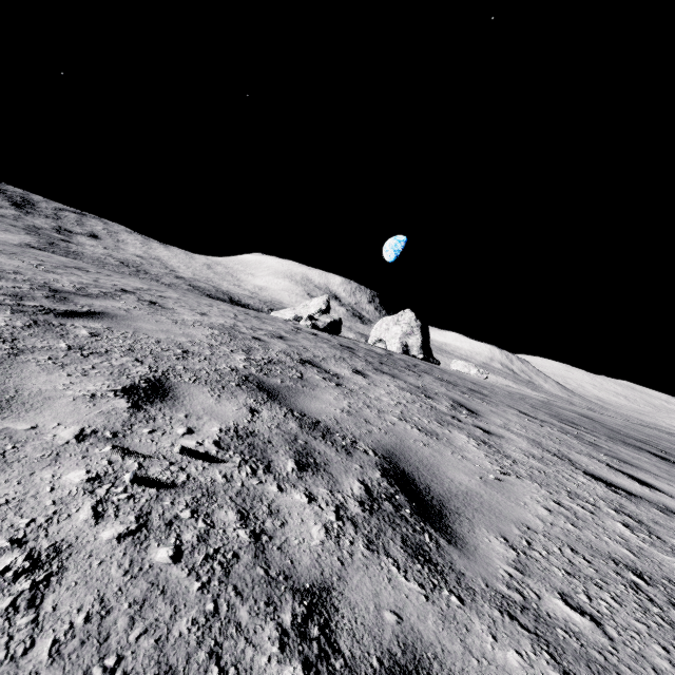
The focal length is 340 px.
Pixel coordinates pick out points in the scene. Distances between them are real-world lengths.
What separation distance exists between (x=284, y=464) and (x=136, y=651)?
117 cm

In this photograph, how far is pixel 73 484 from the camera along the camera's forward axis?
4.33 ft

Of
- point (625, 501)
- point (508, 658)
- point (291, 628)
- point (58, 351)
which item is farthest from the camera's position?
point (625, 501)

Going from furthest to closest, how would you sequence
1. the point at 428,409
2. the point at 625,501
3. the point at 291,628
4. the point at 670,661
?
the point at 428,409, the point at 625,501, the point at 670,661, the point at 291,628

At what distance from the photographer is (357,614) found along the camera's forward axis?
3.80 ft

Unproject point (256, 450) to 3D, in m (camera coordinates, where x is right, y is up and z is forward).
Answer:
(-0.49, -0.69, 2.06)

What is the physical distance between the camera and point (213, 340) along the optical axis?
489 cm

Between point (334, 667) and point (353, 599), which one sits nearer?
point (334, 667)

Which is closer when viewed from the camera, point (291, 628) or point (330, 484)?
point (291, 628)

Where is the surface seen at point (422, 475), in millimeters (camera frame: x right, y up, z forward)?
(635, -1030, 2525)

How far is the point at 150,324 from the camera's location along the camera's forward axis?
4617 millimetres

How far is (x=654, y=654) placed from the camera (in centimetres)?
144

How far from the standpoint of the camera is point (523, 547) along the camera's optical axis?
1.96m

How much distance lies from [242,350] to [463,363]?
28073mm

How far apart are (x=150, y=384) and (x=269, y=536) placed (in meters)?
1.68

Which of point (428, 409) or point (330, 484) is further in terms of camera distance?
point (428, 409)

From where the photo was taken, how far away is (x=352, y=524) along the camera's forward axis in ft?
5.41

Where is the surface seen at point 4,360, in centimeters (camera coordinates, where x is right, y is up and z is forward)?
(-213, -15, 216)

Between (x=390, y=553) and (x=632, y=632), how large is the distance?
1.15m

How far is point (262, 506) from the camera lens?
1560 millimetres

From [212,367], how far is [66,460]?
208 cm

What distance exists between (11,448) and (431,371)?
1236 centimetres

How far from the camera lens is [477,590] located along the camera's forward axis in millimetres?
1478
